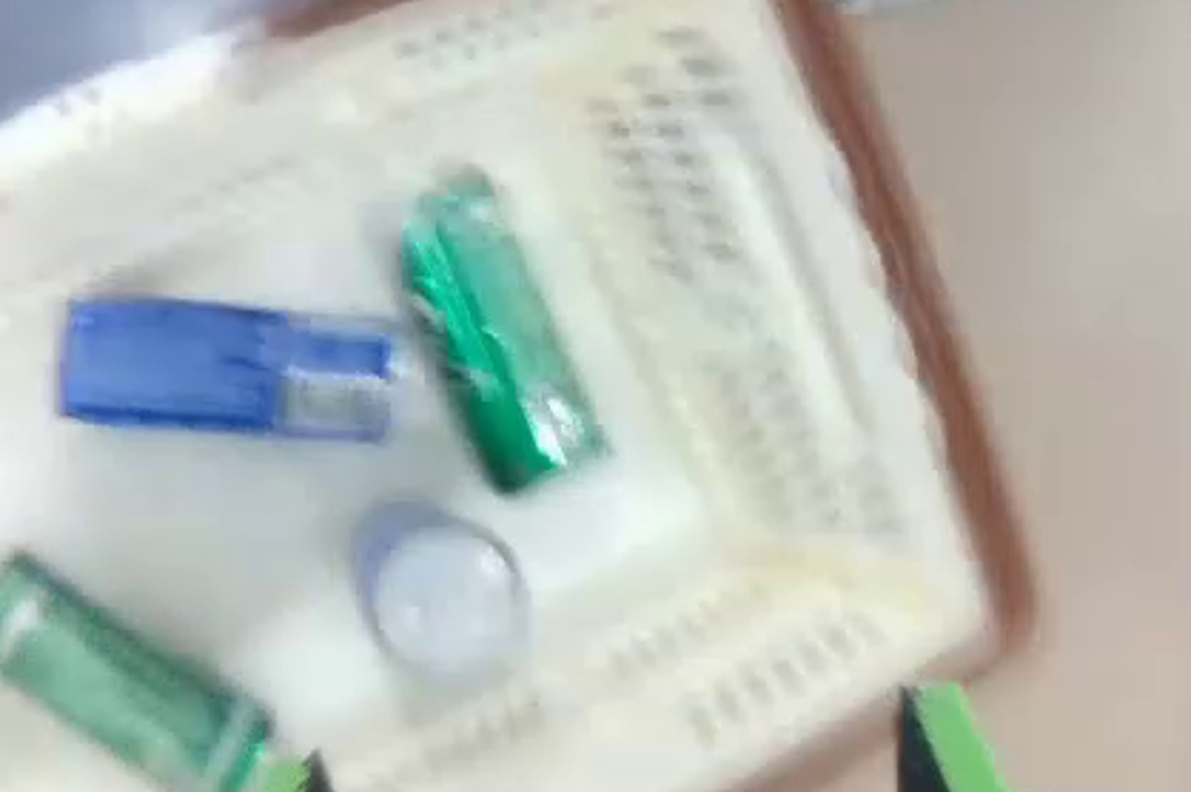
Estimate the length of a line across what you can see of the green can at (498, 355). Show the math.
True size ≈ 12.4 cm
Edge pixels: (426, 195), (553, 478)
Size in pixels = √((553 - 426)² + (478 - 195)²) = 310 px
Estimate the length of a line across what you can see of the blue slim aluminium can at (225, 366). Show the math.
True size ≈ 4.8 cm
Edge pixels: (221, 431), (230, 306)
Size in pixels = √((230 - 221)² + (431 - 306)²) = 125 px
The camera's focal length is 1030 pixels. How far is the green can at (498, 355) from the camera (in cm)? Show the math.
Distance from the camera = focal length · true size / size in pixels = 1030 · 12.4 / 310 = 41.2 cm
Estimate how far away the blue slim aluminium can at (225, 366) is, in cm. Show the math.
Distance from the camera = focal length · true size / size in pixels = 1030 · 4.8 / 125 = 39.6 cm
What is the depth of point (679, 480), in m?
0.47
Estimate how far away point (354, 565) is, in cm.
43.1
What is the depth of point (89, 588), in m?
0.40
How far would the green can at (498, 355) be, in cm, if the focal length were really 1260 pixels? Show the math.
Distance from the camera = focal length · true size / size in pixels = 1260 · 12.4 / 310 = 50.4 cm
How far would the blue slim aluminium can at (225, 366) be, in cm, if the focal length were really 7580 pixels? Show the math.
Distance from the camera = focal length · true size / size in pixels = 7580 · 4.8 / 125 = 291.1 cm
